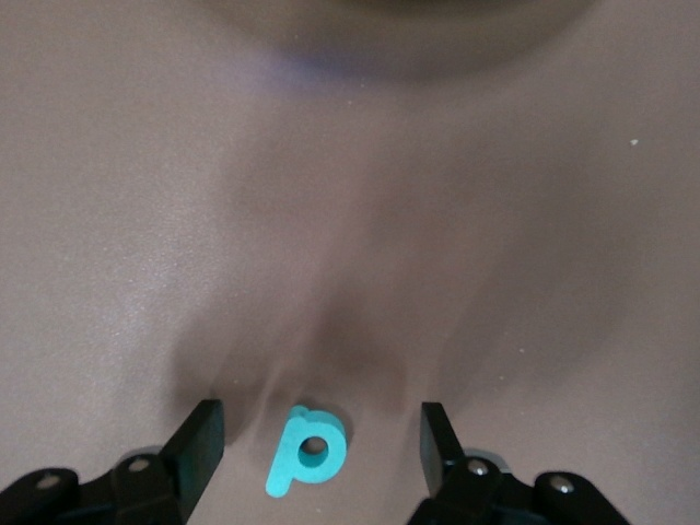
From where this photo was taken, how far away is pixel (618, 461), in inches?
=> 6.7 in.
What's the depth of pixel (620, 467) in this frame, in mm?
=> 172 mm.
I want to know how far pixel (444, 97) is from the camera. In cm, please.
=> 14.6 cm.
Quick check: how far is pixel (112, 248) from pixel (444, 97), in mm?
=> 125 mm.
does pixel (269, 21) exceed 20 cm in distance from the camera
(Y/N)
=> N.
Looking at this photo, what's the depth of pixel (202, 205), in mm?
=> 144 mm.
